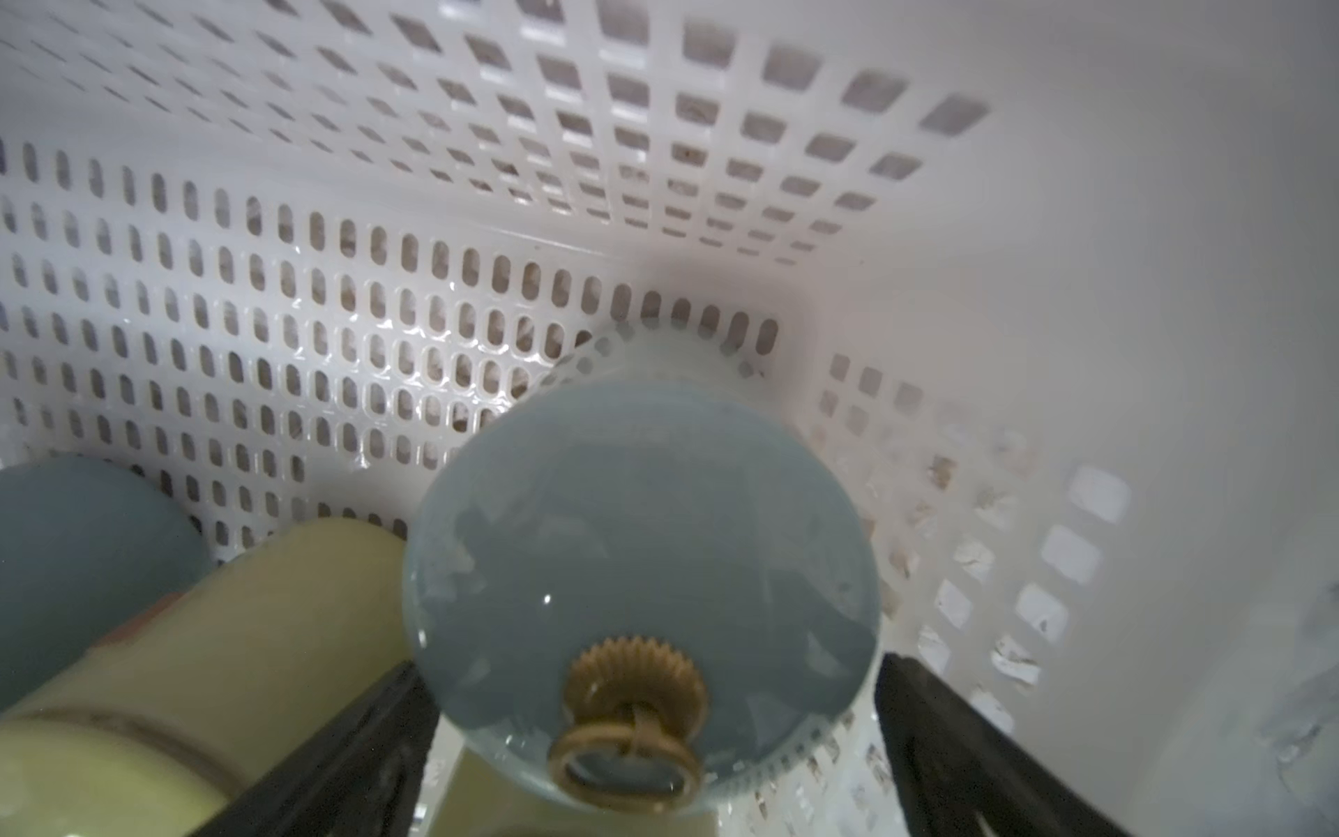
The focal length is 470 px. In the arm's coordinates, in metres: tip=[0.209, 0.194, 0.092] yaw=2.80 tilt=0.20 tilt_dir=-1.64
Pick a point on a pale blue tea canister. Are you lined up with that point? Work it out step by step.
Pale blue tea canister: pixel (644, 585)
Spot straight below the gripper: (662, 684)
Error right in the picture ~ -0.002 m
Error up in the picture ~ 0.034 m
Picture right, in the arm's axes = (cos(yaw), sin(yaw)) = (cos(2.80), sin(2.80)) = (-0.942, 0.335)
Picture up, in the arm's axes = (-sin(yaw), cos(yaw)) = (-0.335, -0.942)
Move = error right * picture right + error up * picture up = -0.002 * (-0.942, 0.335) + 0.034 * (-0.335, -0.942) = (-0.010, -0.033) m
Target = tip + move = (0.209, 0.194) + (-0.010, -0.033) = (0.199, 0.161) m
Length of the move = sqrt((-0.010)**2 + (-0.033)**2) = 0.034 m
Lined up (within 0.02 m)? 0.034 >= 0.02, so no
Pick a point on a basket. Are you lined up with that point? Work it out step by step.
Basket: pixel (425, 196)
Spot straight below the gripper: (662, 684)
Error right in the picture ~ -0.073 m
Error up in the picture ~ 0.094 m
Picture right, in the arm's axes = (cos(yaw), sin(yaw)) = (cos(2.80), sin(2.80)) = (-0.942, 0.335)
Picture up, in the arm's axes = (-sin(yaw), cos(yaw)) = (-0.335, -0.942)
Move = error right * picture right + error up * picture up = -0.073 * (-0.942, 0.335) + 0.094 * (-0.335, -0.942) = (0.037, -0.113) m
Target = tip + move = (0.209, 0.194) + (0.037, -0.113) = (0.246, 0.081) m
Length of the move = sqrt(0.037**2 + (-0.113)**2) = 0.119 m
Lined up (within 0.02 m)? 0.119 >= 0.02, so no
